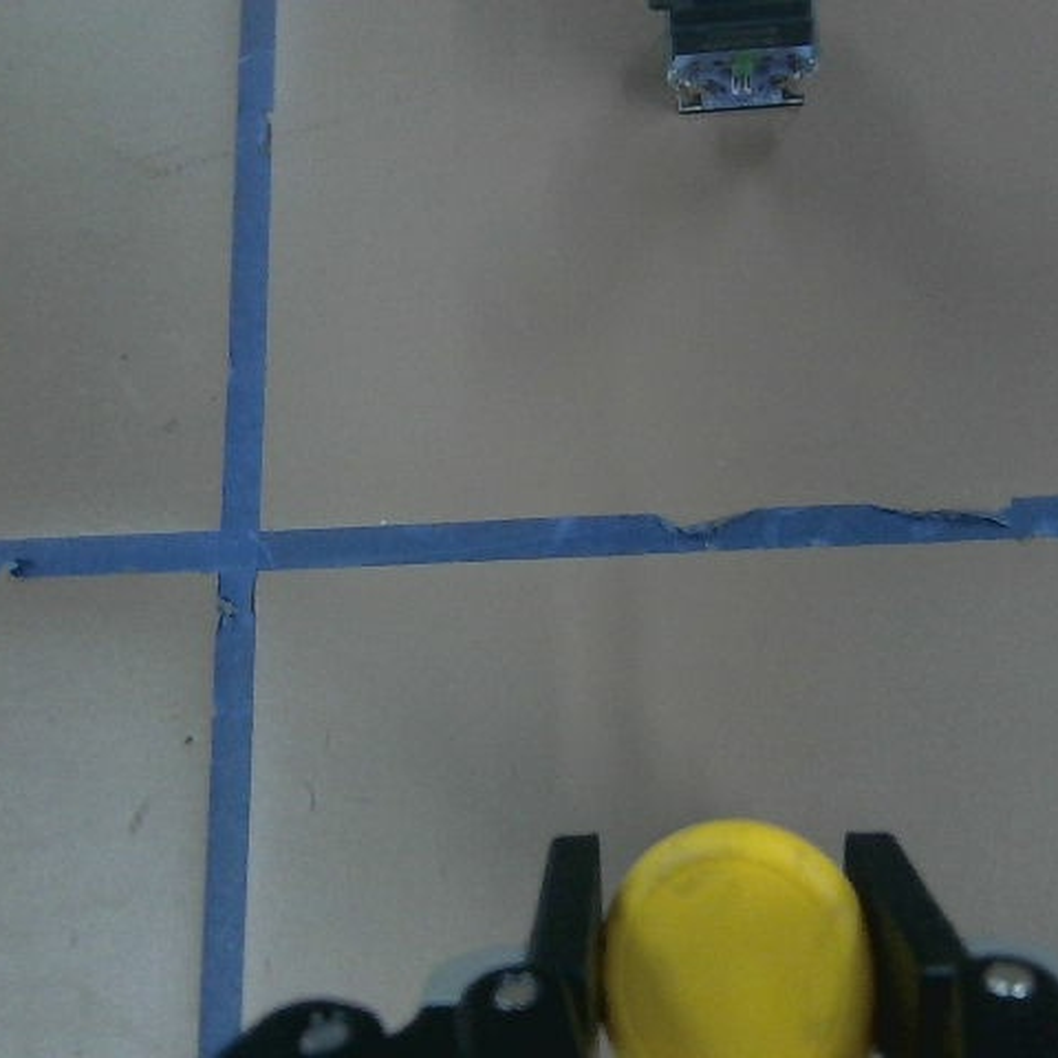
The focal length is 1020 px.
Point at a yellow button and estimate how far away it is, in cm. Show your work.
Position in the image: (735, 931)
Endpoints: (607, 938), (865, 938)
Apparent size = 865 - 607 = 258 px
True size ~ 3.5 cm
Depth = focal length * true size / apparent size = 1020 * 3.5 / 258 = 13.8 cm
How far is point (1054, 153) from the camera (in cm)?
25.2
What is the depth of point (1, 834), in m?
0.245
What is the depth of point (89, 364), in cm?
26.4
